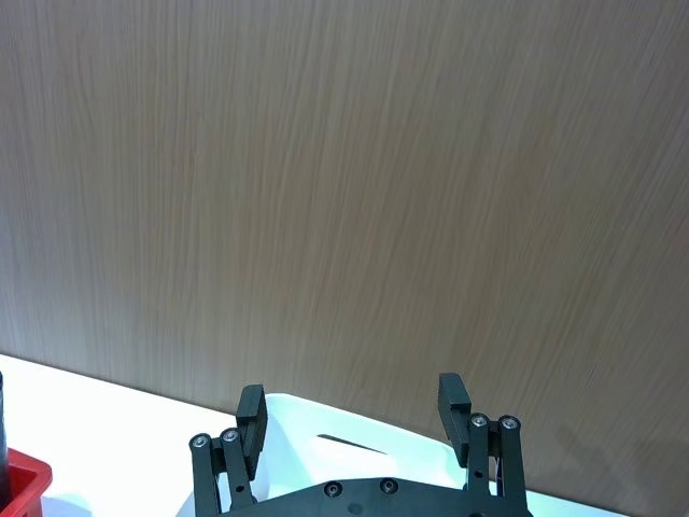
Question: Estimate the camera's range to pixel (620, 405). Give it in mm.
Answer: 413 mm

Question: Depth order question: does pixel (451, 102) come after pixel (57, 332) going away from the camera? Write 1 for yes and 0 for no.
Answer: 0

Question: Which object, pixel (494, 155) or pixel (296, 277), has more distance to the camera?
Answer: Pixel (296, 277)

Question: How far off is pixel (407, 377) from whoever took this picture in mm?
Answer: 442 mm

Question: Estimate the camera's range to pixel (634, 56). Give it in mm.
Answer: 304 mm

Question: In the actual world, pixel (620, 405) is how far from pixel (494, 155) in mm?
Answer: 281 mm

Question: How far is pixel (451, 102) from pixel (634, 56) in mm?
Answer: 131 mm

